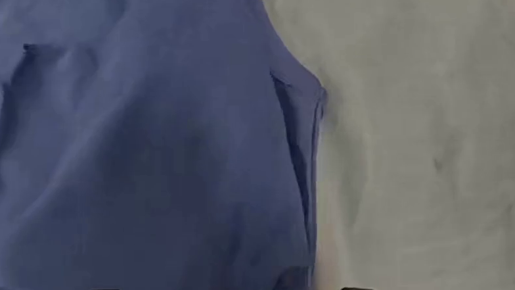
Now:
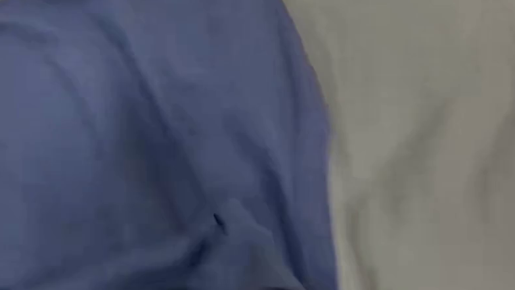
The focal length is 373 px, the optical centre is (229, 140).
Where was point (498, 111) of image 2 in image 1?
[480, 10]
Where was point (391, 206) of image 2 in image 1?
[370, 100]
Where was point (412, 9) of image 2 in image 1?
out of view
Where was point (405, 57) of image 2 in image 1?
out of view
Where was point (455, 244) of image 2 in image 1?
[448, 136]
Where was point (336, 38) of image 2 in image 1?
out of view
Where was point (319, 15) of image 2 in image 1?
out of view
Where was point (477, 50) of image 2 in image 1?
out of view
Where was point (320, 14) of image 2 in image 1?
out of view
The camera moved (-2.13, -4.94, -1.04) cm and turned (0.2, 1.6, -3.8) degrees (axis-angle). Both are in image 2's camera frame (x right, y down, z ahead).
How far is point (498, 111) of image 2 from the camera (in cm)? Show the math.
In image 1: (480, 10)
Lens distortion: too large to triangulate
Estimated depth ~ 20.0 cm
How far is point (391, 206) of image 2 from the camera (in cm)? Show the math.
In image 1: (370, 100)
Lens distortion: too large to triangulate
Estimated depth ~ 18.5 cm
